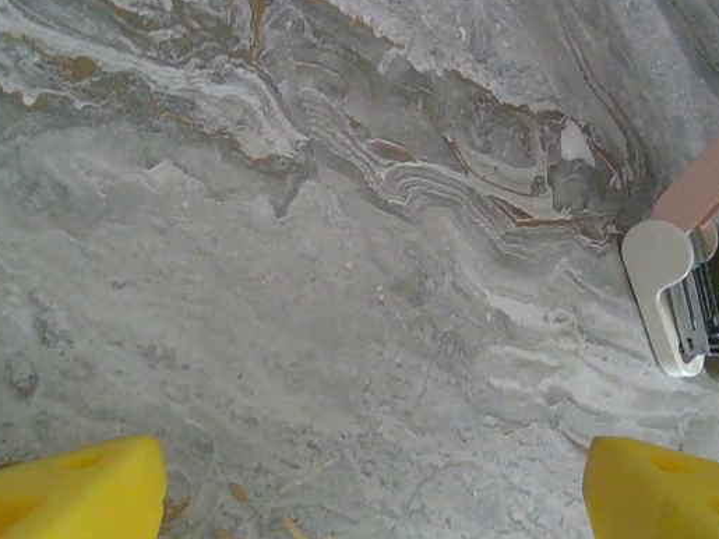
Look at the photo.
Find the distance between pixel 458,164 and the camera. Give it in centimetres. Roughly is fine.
About 17cm.

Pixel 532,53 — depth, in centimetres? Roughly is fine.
About 21cm.

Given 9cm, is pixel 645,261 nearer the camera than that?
No.

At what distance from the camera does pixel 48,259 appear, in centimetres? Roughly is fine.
About 10cm.

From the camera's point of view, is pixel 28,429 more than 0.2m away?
No.

